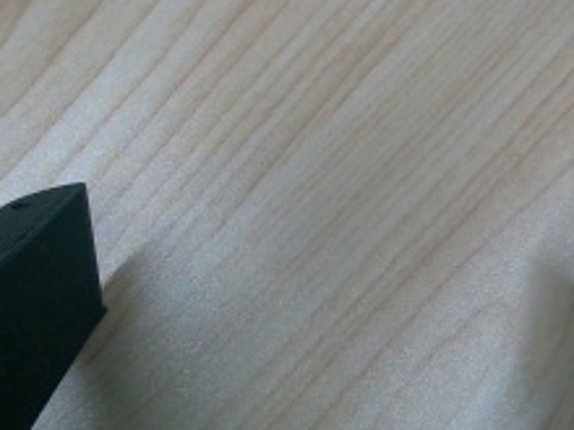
| estimated depth of the surface at 139,373 | 0.098 meters |
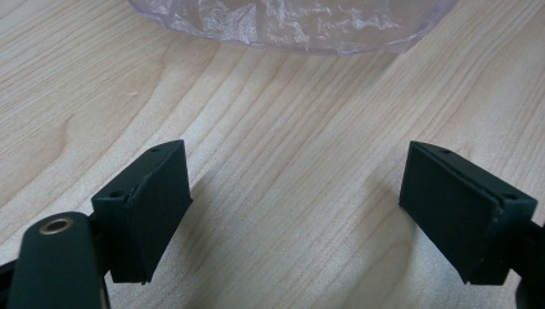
| estimated depth of the surface at 270,108 | 0.123 meters |
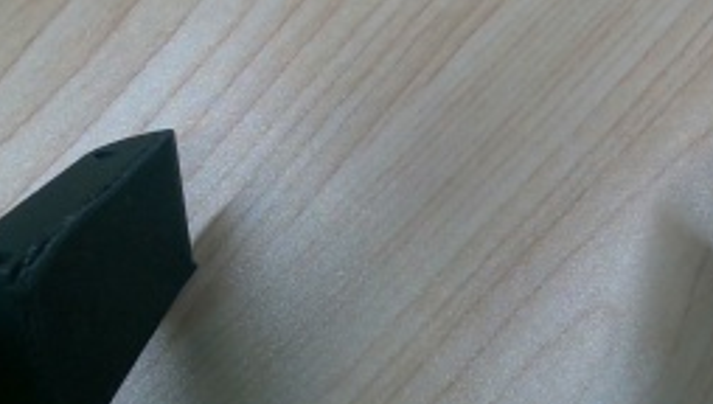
| estimated depth of the surface at 141,161 | 0.083 meters |
